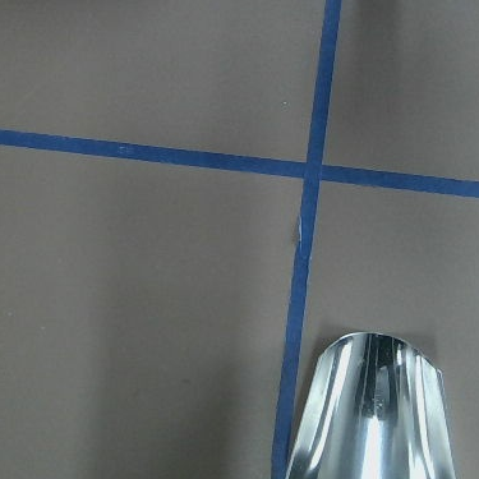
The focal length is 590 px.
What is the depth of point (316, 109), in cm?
37.2
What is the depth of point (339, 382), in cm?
35.1
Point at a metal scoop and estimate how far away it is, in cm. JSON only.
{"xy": [372, 442], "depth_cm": 33.9}
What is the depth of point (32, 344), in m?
0.376
